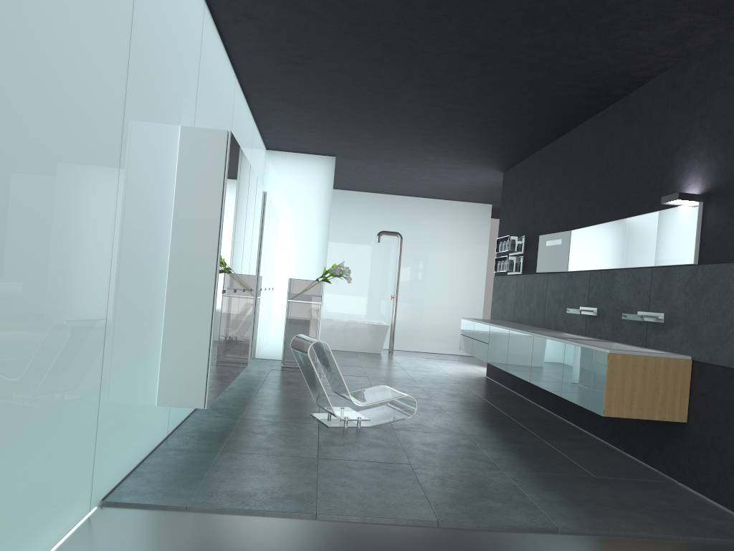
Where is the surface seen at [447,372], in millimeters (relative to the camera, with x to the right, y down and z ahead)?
(1505, 1554, 11859)

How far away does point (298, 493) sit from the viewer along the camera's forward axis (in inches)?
169

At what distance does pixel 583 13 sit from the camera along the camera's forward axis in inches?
202

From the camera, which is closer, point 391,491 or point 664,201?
point 391,491

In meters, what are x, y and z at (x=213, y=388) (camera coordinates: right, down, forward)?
(-1.27, 0.82, 5.25)

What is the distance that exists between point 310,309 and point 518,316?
344cm

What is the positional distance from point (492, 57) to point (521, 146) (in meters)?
3.60

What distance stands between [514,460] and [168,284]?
11.0 ft

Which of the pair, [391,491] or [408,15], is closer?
[391,491]

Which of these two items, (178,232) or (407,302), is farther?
(407,302)

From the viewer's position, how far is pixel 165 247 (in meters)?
4.89

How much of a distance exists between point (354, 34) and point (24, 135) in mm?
4085

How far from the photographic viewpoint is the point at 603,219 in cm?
732

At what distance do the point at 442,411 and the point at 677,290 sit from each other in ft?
10.5

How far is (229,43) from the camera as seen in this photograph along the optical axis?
647cm

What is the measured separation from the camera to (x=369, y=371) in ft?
36.4

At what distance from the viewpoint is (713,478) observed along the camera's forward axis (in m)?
4.95

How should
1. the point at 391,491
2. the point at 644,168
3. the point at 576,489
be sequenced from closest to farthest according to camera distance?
the point at 391,491 → the point at 576,489 → the point at 644,168

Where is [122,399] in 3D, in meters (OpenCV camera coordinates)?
(-1.58, 0.71, 4.10)

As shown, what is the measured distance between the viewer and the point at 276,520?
3824 millimetres

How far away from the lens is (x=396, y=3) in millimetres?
5250

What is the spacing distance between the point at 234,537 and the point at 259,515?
0.37 metres

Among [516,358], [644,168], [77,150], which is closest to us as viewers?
[77,150]
